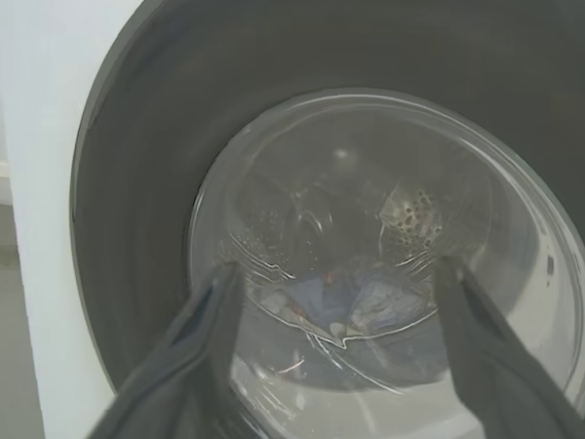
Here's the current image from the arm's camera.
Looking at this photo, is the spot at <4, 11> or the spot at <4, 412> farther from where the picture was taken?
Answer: The spot at <4, 412>
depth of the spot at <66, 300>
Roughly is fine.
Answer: 16 inches
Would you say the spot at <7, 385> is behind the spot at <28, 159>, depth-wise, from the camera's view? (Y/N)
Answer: Y
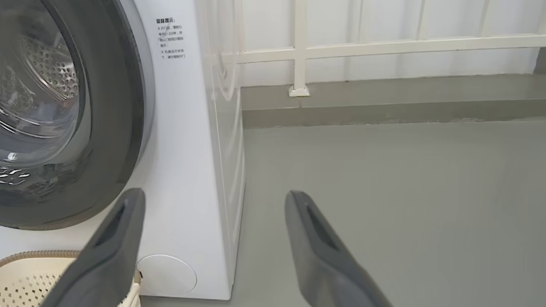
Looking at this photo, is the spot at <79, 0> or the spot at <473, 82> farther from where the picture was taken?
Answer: The spot at <473, 82>
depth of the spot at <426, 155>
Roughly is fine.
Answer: 41 inches
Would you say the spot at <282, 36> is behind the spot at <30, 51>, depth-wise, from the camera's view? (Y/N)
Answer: Y
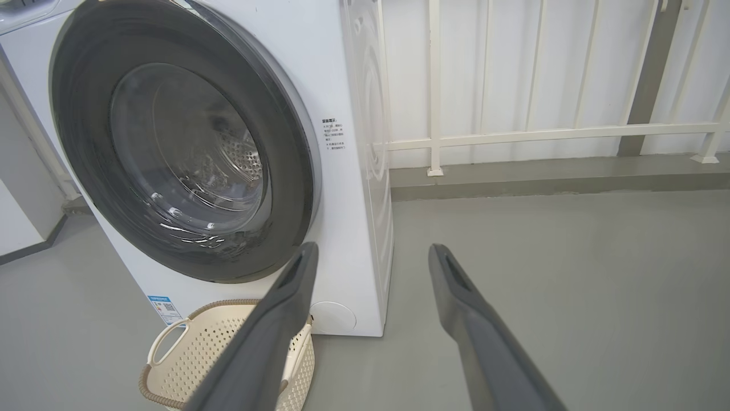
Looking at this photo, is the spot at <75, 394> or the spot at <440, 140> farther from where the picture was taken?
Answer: The spot at <440, 140>
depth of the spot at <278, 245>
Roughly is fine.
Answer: 18 inches
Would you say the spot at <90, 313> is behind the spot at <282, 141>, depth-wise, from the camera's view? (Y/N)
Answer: Y
